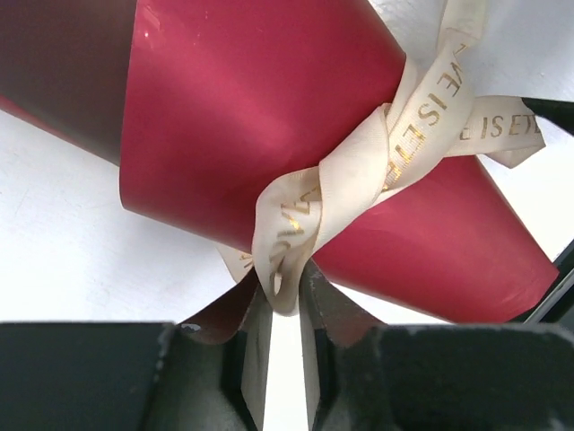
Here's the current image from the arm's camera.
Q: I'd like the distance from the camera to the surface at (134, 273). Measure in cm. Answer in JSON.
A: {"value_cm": 23.8}
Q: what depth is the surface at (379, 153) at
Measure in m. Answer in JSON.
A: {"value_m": 0.125}
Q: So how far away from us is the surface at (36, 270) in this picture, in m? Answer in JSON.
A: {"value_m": 0.234}
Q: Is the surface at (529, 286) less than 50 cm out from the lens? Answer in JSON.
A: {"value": true}
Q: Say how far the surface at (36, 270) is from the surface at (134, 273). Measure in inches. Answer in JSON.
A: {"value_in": 2.6}
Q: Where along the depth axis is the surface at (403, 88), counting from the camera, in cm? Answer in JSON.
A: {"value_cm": 13.5}
